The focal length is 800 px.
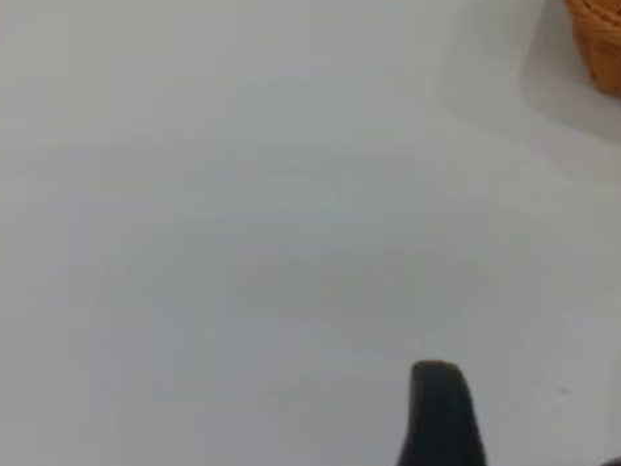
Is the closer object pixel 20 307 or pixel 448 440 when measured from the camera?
pixel 448 440

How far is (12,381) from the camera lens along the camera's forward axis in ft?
1.627

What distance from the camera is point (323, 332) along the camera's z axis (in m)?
0.499

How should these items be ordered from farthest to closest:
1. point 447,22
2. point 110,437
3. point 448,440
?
point 447,22 → point 110,437 → point 448,440

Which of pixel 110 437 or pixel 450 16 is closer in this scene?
pixel 110 437

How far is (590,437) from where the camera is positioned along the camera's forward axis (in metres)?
0.462

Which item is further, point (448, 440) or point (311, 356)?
point (311, 356)

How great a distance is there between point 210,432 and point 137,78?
0.882 feet

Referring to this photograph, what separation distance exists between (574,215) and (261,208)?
20.7 cm

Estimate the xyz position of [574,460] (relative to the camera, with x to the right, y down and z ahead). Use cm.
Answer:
(15.0, 12.9, 45.7)

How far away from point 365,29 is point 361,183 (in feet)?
0.437

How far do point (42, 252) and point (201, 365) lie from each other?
0.134 meters

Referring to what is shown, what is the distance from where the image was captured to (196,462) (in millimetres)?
468

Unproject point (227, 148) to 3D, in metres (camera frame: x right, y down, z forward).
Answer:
(-0.058, -0.059, 0.563)

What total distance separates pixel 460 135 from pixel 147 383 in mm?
267

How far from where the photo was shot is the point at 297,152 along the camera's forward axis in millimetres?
559

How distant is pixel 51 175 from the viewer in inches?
22.05

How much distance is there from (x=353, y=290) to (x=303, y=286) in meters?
0.032

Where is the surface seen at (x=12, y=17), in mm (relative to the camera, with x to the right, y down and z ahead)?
(-227, -165, 625)

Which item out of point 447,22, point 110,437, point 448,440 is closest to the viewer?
point 448,440

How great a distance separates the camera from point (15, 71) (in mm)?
601

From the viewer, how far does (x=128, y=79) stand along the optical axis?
594 mm

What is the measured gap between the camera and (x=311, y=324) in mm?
502
